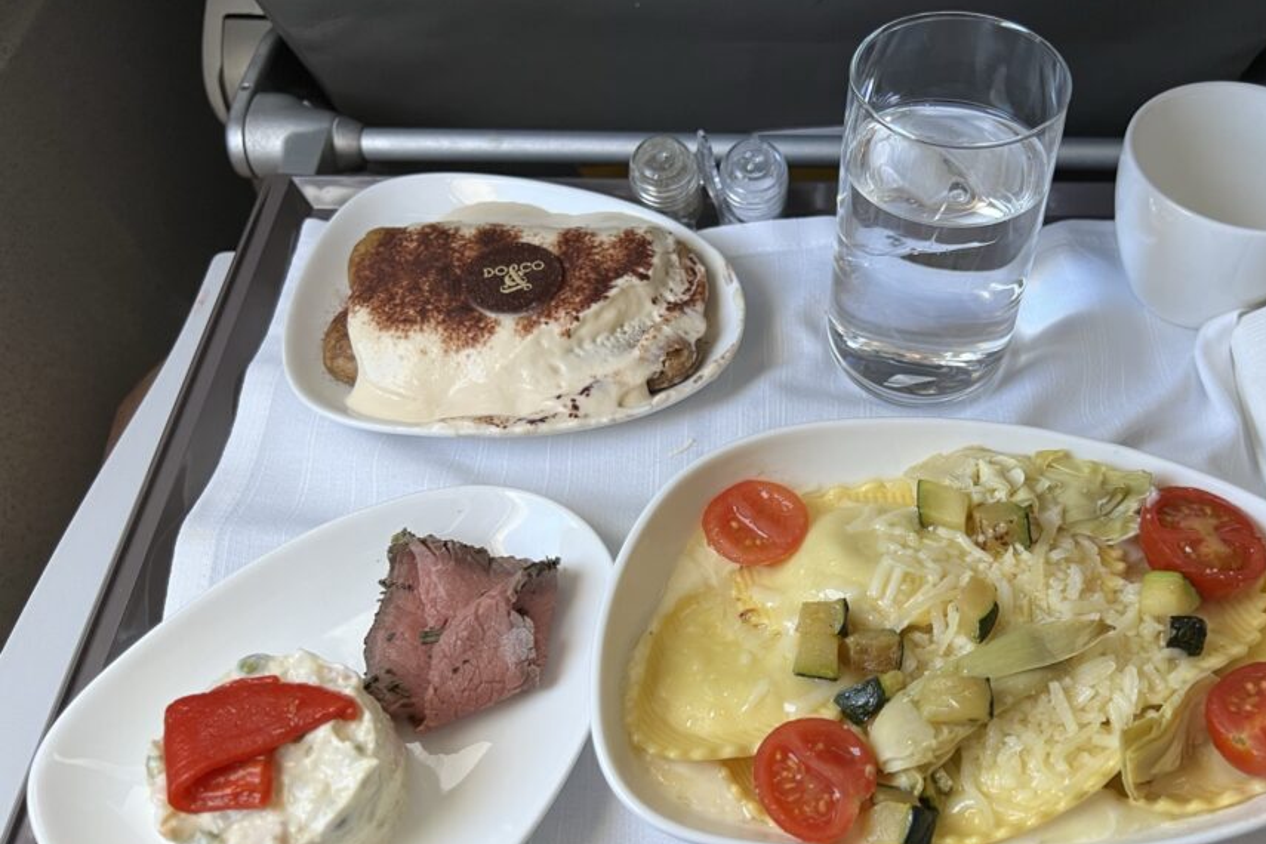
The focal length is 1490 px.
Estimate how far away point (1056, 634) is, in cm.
37.0
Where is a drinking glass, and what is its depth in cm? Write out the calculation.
Position in the image: (942, 202)
Edge pixels: (902, 402), (975, 14)
Size in the image = √((975 - 902)² + (402 - 14)²) = 395 px
Physical size ≈ 11.5 cm
Distance from the camera = focal length · physical size / size in the image = 1490 · 11.5 / 395 = 43.4 cm
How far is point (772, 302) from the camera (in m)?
0.480
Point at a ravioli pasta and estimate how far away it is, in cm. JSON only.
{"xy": [923, 600], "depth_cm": 37.9}
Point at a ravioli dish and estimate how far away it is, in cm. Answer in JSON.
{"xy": [983, 661], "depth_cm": 36.5}
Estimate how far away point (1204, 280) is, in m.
0.444
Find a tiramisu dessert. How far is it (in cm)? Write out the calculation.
Position in the image: (516, 319)
Edge pixels: (327, 332), (704, 304)
Size in the image = √((704 - 327)² + (332 - 304)²) = 378 px
Physical size ≈ 11.3 cm
Distance from the camera = focal length · physical size / size in the image = 1490 · 11.3 / 378 = 44.5 cm
